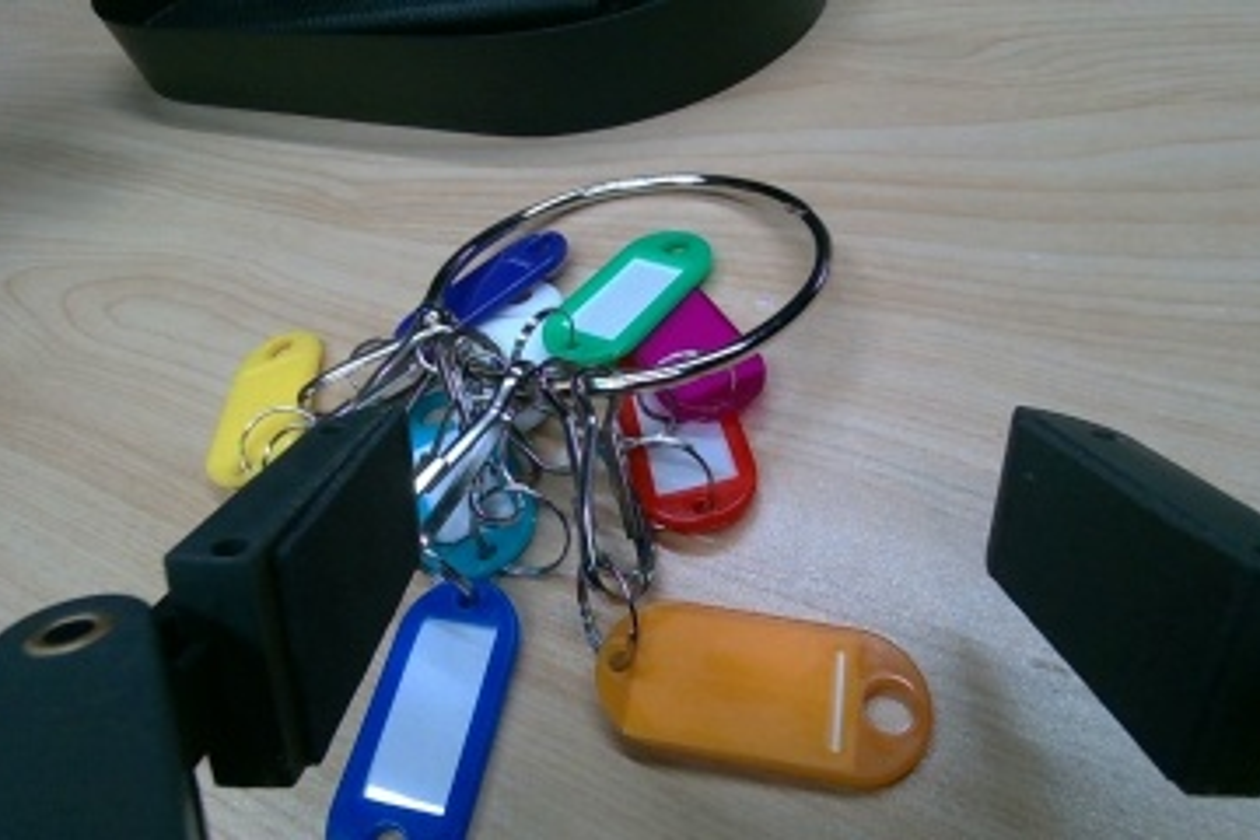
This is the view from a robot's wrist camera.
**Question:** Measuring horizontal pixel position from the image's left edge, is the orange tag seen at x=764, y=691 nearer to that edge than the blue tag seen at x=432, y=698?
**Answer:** No.

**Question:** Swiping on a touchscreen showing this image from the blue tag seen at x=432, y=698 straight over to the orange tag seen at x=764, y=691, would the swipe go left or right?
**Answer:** Right.

